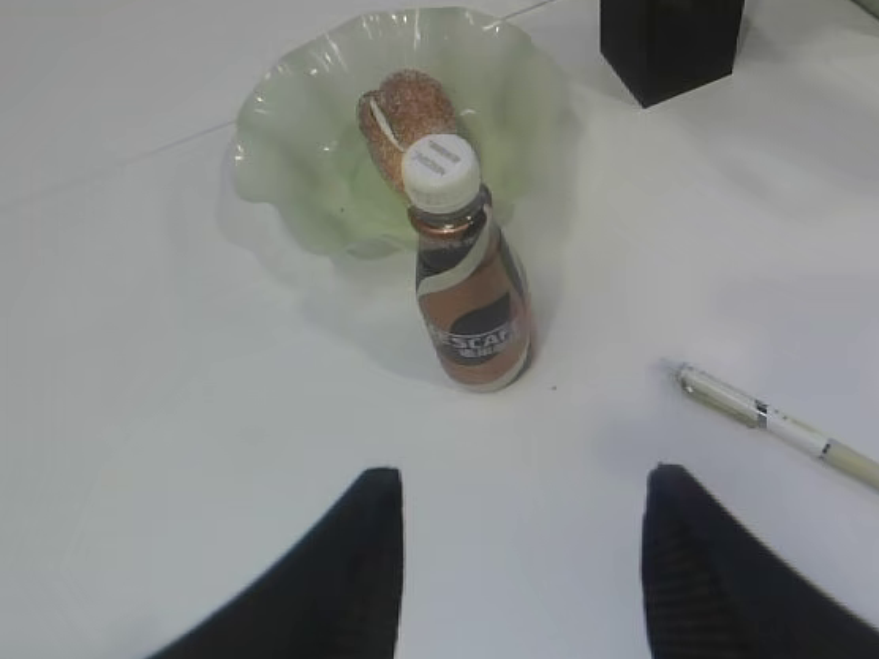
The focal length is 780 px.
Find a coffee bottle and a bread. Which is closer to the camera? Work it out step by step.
Coffee bottle: at (468, 280), depth ≈ 35.6 cm
Bread: at (408, 109), depth ≈ 48.0 cm
Comparison: 35.6 < 48.0
Answer: coffee bottle
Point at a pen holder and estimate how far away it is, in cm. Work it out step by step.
Position in the image: (669, 15)
Edges: (601, 35), (737, 35)
Size in the image = 737 − 601 = 136 px
Actual size ≈ 9.2 cm
Depth = focal length × actual size ÷ size in the image = 780 × 9.2 ÷ 136 = 52.8 cm
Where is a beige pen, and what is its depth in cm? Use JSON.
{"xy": [701, 386], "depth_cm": 41.9}
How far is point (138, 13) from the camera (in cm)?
66.6
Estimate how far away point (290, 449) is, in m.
0.436
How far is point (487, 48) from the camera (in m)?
0.529
